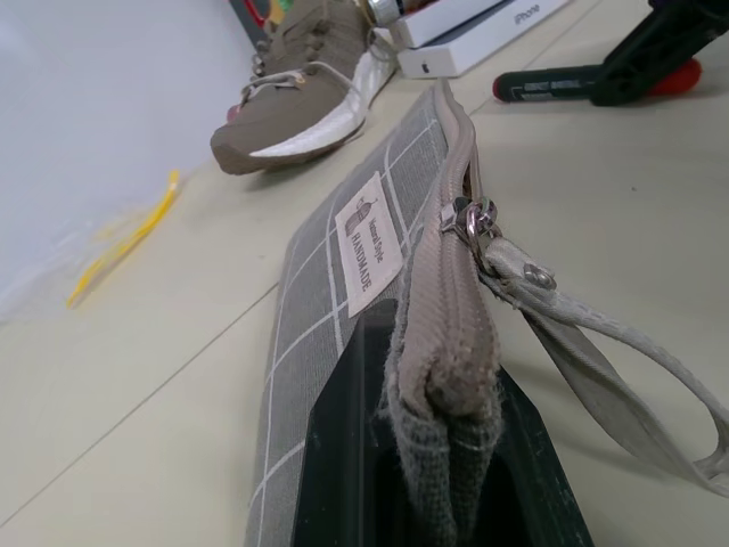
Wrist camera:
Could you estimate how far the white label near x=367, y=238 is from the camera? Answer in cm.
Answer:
14.4 centimetres.
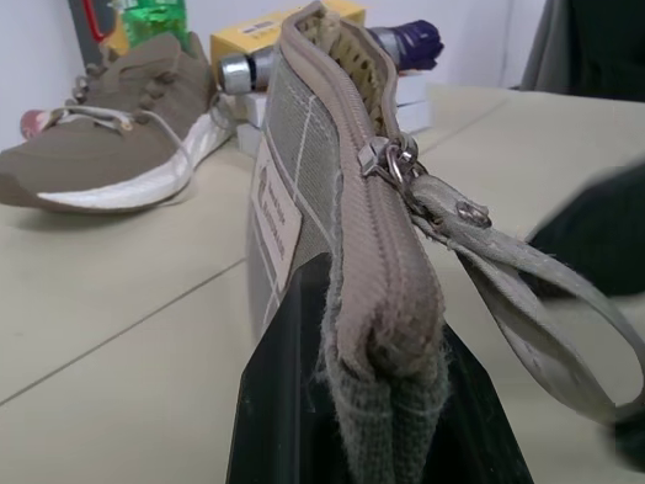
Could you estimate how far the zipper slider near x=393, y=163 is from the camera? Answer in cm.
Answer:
7.8 centimetres.
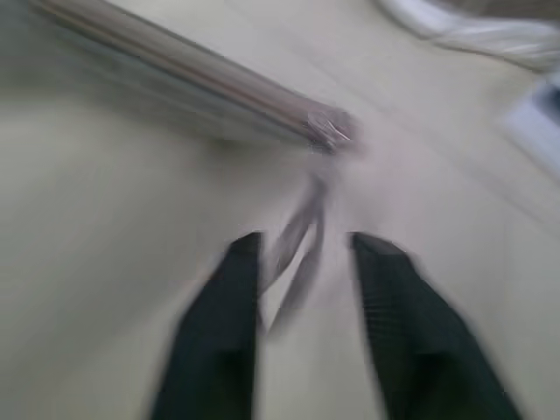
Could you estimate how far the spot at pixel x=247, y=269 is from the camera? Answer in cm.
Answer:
7.6 centimetres.
